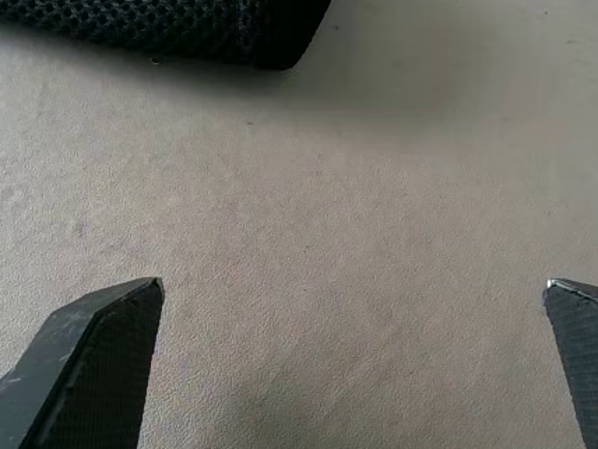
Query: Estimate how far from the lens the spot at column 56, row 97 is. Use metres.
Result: 0.167 m
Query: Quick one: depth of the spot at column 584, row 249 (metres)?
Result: 0.152 m
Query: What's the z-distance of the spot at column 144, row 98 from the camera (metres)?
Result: 0.171 m
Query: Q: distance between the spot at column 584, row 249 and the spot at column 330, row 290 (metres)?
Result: 0.075 m
